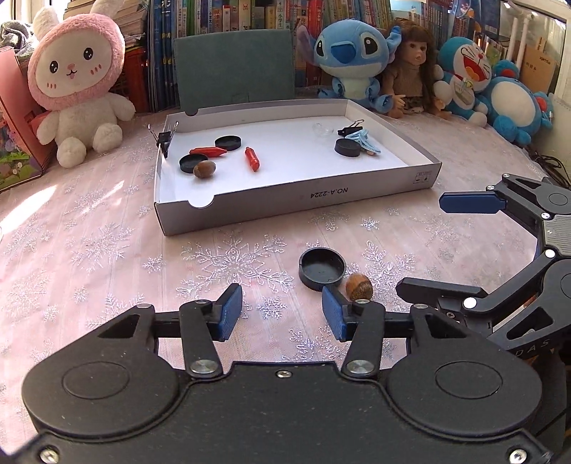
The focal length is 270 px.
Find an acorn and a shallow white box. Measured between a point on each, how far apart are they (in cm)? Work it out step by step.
Acorn: pixel (357, 286), depth ≈ 16.7 cm
Shallow white box: pixel (284, 189), depth ≈ 21.6 cm
Offset in the image plane ≈ 8.4 cm
Depth offset = 21.6 - 16.7 = 4.9 cm
Total distance = √(offset in the image plane² + depth offset²) = √(8.4² + 4.9²) = 9.7 cm
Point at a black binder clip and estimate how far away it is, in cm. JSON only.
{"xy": [353, 127], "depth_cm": 35.7}
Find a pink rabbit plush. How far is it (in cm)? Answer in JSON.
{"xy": [84, 82], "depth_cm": 25.8}
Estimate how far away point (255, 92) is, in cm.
44.2
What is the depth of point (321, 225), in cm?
22.9
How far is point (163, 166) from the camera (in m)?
0.257
